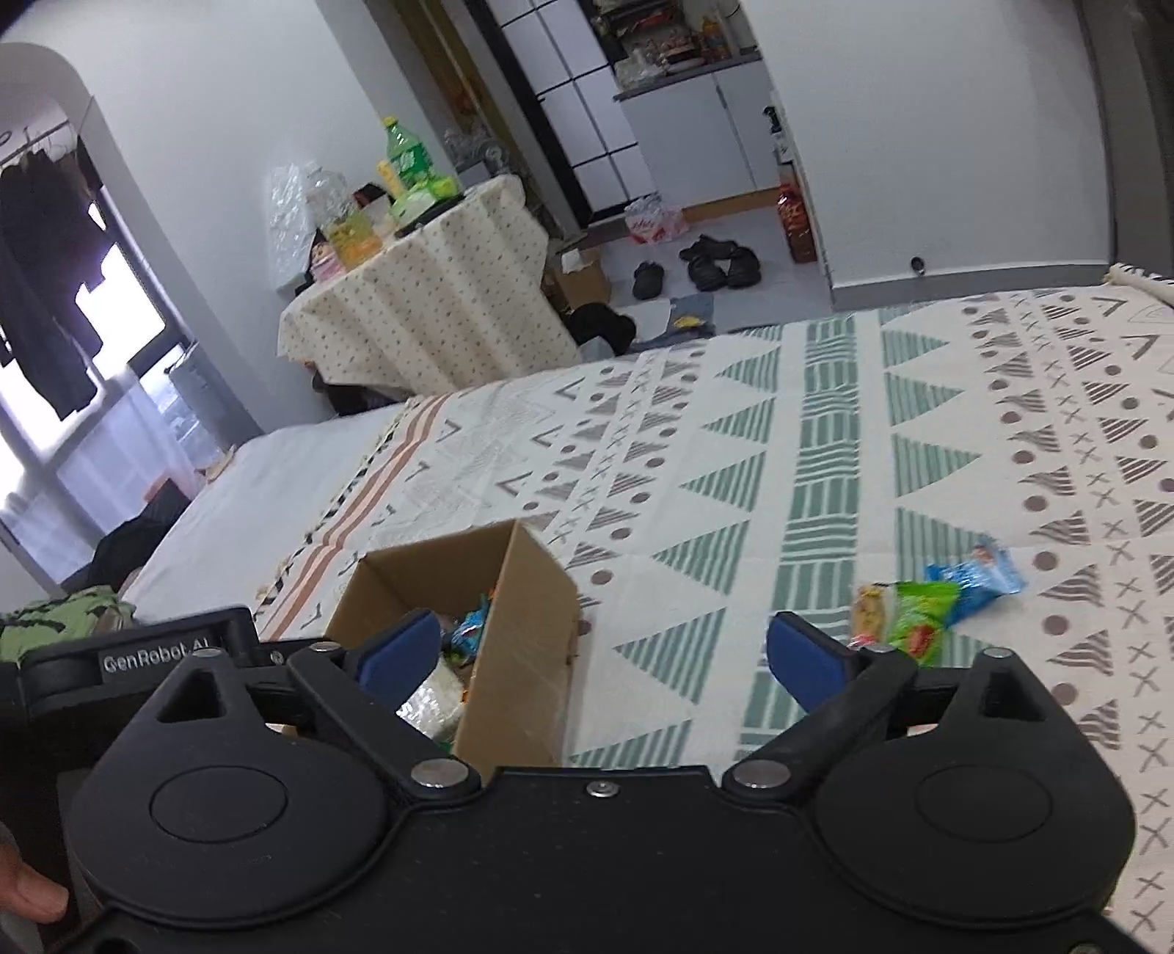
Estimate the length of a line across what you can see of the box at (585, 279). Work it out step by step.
Real size ≈ 18.3 cm
Endpoints: (560, 289), (604, 273)
Size in pixels = √((604 - 560)² + (289 - 273)²) = 47 px
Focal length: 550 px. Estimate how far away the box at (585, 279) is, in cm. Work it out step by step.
Distance from the camera = focal length × real size / size in pixels = 550 × 18.3 / 47 = 214.1 cm
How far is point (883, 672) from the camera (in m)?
0.079
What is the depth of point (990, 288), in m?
1.148
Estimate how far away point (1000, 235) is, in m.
1.082
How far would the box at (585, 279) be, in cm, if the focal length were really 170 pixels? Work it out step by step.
Distance from the camera = focal length × real size / size in pixels = 170 × 18.3 / 47 = 66.2 cm
